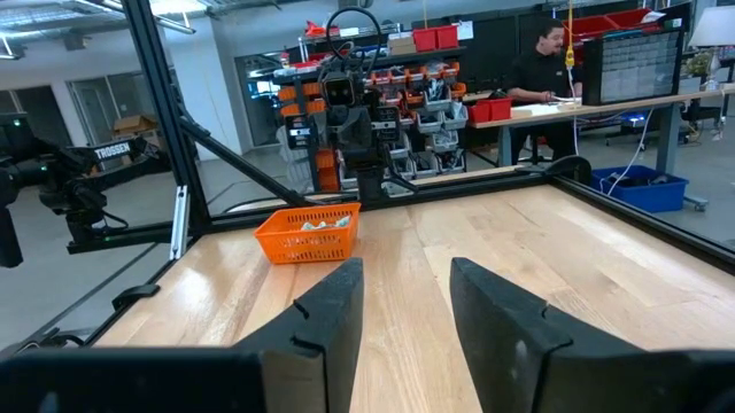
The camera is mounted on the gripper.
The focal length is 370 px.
The point at (x=471, y=295) and the point at (x=176, y=181): which one is nearer to the camera?
=> the point at (x=471, y=295)
The point at (x=598, y=289) and the point at (x=393, y=279): which one is nearer to the camera?
=> the point at (x=598, y=289)
The point at (x=164, y=93) and the point at (x=528, y=99): which one is nearer to the camera?
=> the point at (x=164, y=93)
Camera-to-point at (x=213, y=310) range? Roughly is fine.
=> 0.47 m
